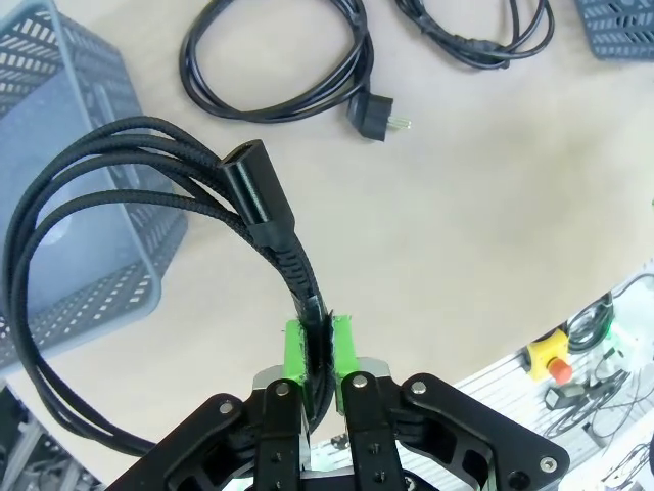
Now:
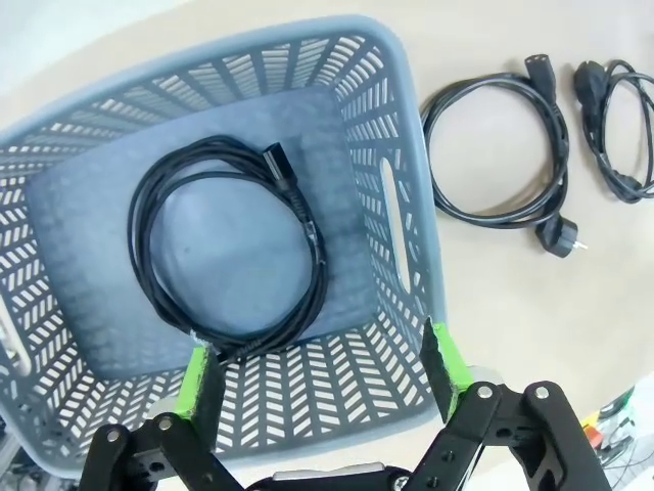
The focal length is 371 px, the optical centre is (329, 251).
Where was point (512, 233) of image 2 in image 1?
[320, 126]
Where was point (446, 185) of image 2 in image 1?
[226, 93]
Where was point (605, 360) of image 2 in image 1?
[526, 271]
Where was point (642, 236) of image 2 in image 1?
[537, 114]
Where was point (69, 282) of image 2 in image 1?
out of view
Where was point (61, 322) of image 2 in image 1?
out of view
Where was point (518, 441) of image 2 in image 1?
on the gripper
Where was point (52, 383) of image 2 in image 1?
out of view
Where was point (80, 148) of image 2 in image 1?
out of view
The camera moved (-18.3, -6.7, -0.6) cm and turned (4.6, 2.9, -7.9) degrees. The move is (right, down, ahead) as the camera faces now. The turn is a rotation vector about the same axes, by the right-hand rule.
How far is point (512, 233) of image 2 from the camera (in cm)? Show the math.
In image 1: (320, 126)
Lens distortion: too large to triangulate
Depth ≈ 32.1 cm
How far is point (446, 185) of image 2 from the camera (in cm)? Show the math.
In image 1: (226, 93)
Lens distortion: too large to triangulate
Depth ≈ 30.0 cm
